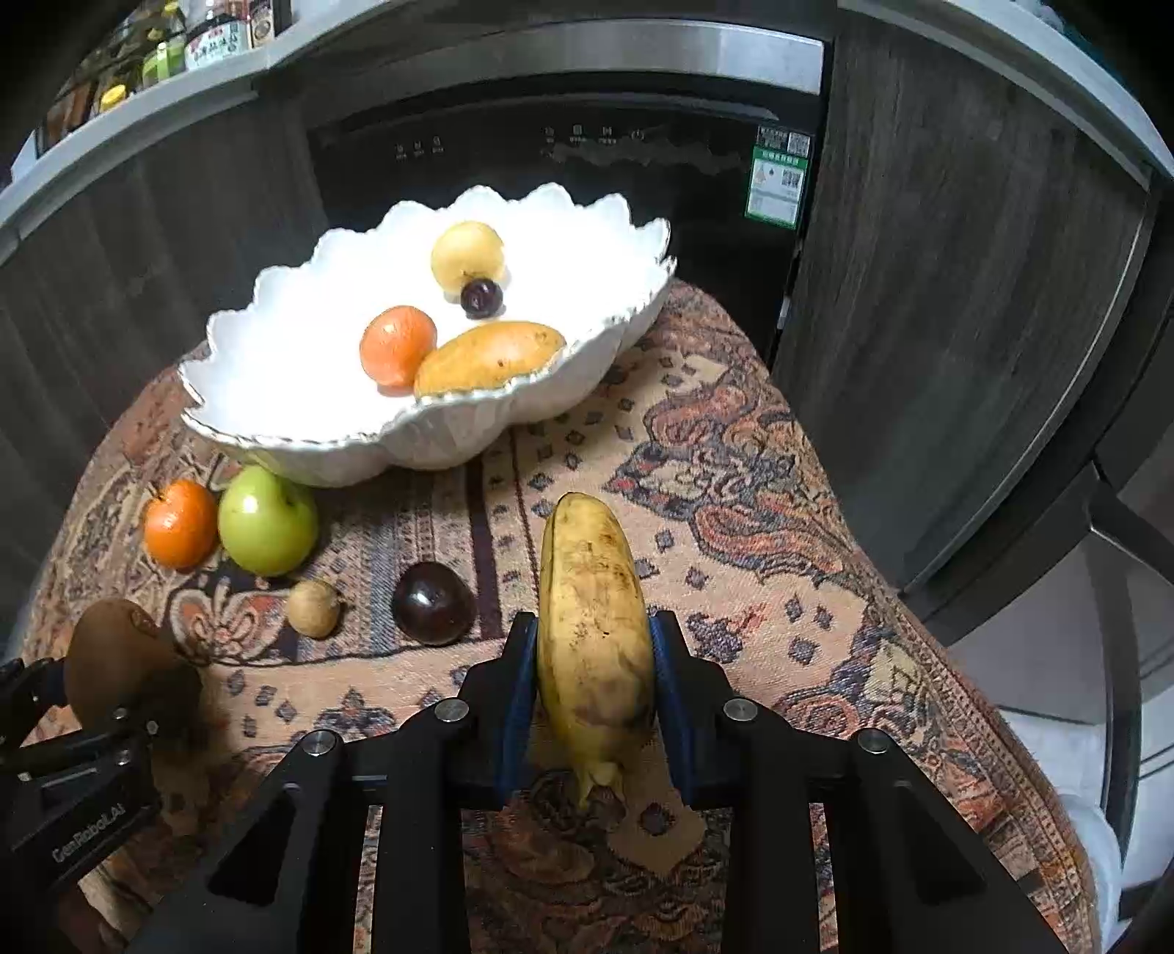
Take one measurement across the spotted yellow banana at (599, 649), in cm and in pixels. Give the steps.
True span ~ 2.8 cm
Edge pixels: (537, 652), (652, 648)
Span in pixels = sqrt((652 - 537)**2 + (652 - 648)**2) = 115 px
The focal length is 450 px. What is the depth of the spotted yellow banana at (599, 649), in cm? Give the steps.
Distance = focal length * true span / span in pixels = 450 * 2.8 / 115 = 11.0 cm
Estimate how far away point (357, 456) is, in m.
0.14
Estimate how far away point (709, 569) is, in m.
0.17
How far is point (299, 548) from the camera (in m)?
0.16
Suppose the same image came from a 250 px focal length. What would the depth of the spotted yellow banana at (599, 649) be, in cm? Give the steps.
Distance = focal length * true span / span in pixels = 250 * 2.8 / 115 = 6.1 cm
